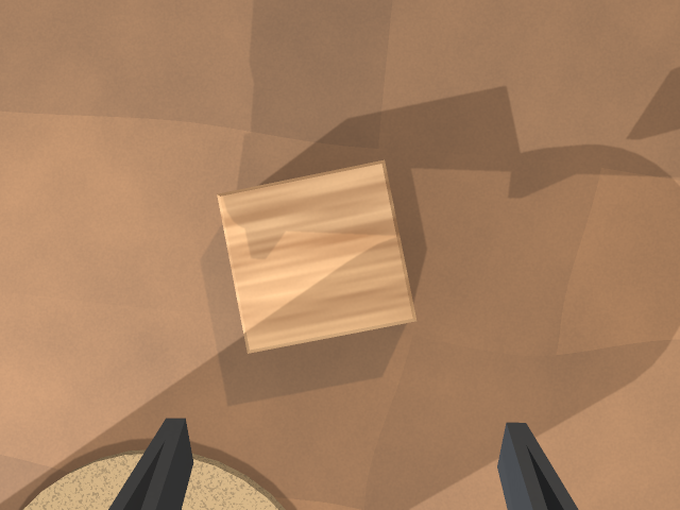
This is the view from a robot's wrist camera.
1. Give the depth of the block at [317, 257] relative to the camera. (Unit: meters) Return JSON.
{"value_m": 0.152}
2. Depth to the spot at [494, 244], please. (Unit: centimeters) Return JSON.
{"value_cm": 17.2}
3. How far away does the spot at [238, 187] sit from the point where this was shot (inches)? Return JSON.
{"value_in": 6.9}
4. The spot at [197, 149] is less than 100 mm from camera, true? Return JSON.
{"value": false}
